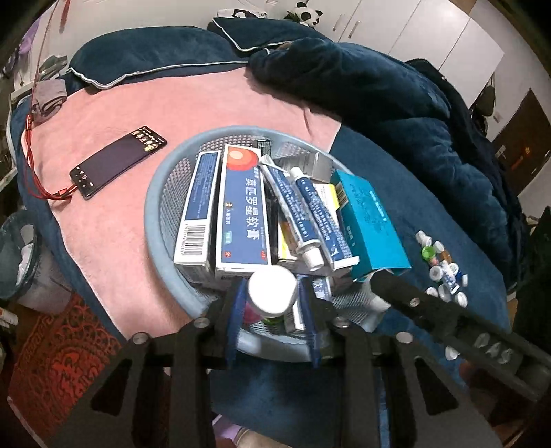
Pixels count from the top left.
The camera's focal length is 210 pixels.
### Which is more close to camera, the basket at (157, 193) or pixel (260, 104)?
basket at (157, 193)

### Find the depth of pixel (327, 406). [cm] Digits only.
16.1

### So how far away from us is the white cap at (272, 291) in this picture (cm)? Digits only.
11.3

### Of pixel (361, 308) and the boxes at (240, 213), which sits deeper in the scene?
pixel (361, 308)

